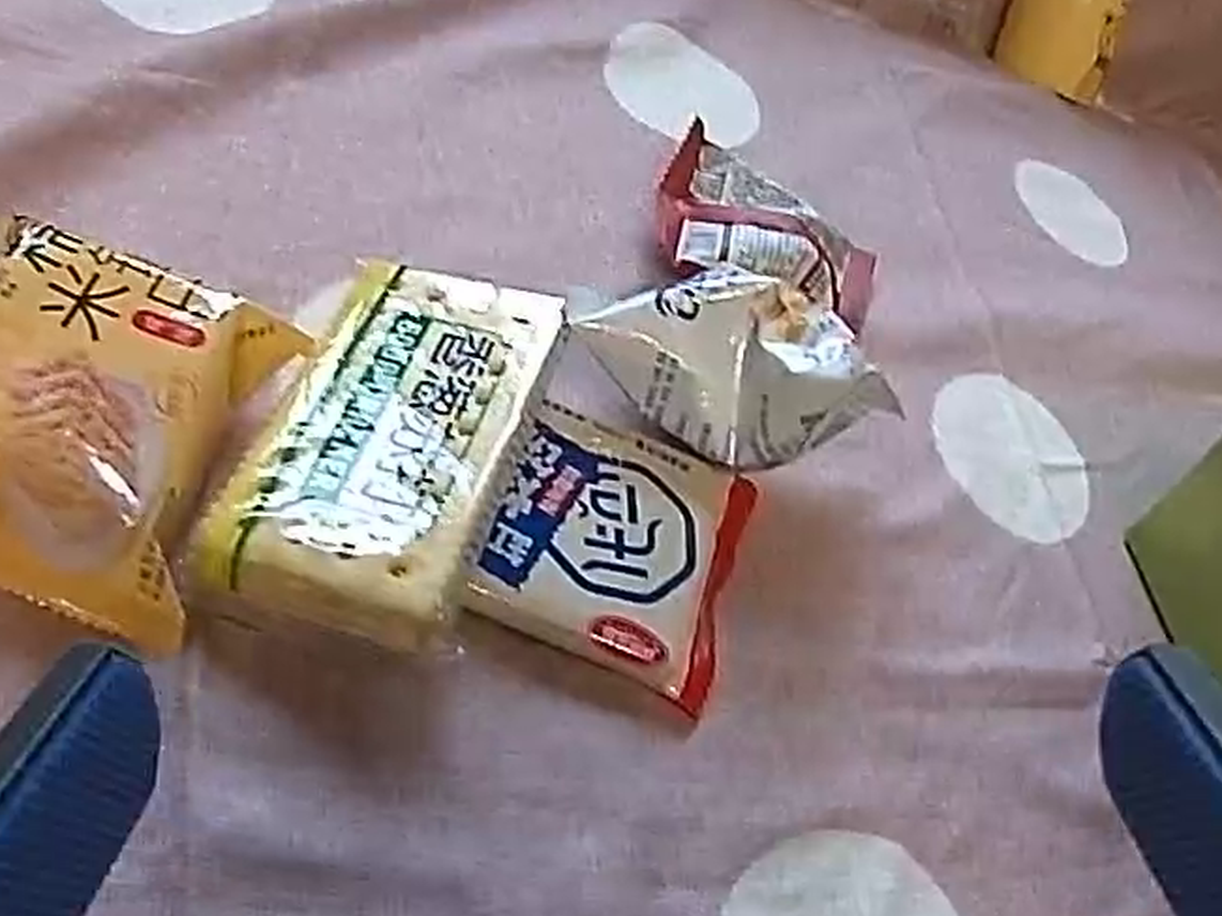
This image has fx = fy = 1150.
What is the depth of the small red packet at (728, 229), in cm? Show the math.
Real size ≈ 8.4 cm
Edge pixels: (658, 174), (858, 331)
Apparent size = sqrt((858 - 658)^2 + (331 - 174)^2) = 254 px
Distance = focal length * real size / apparent size = 1150 * 8.4 / 254 = 38.0 cm
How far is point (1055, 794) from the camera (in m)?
0.274
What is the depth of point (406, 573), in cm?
21.9
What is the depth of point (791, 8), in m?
0.532
